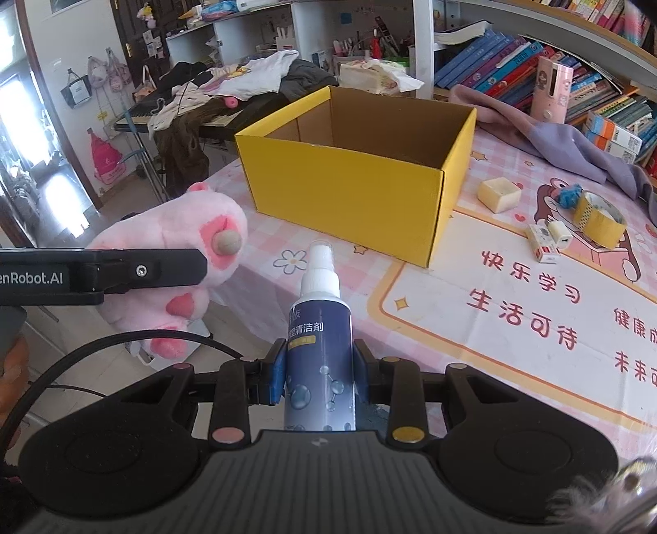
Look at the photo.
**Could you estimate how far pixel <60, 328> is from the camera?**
around 50.8 inches

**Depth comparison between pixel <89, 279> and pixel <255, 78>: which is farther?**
pixel <255, 78>

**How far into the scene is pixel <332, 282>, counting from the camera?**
around 5.9 inches

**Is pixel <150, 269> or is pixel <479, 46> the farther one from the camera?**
pixel <479, 46>

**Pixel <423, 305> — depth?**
around 11.3 inches

